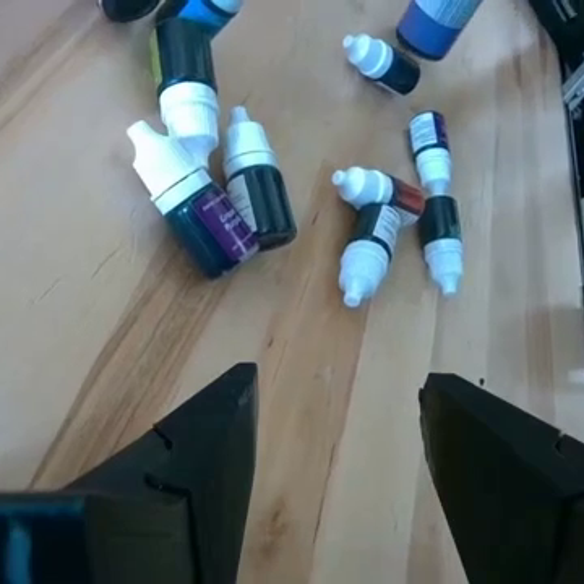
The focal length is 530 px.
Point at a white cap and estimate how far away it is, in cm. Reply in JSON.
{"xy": [188, 106], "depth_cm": 12.7}
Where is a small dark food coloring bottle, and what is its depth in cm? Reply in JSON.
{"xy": [383, 64], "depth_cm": 20.0}
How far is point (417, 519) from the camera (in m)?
0.157
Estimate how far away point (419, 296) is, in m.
0.192
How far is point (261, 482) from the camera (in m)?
0.124
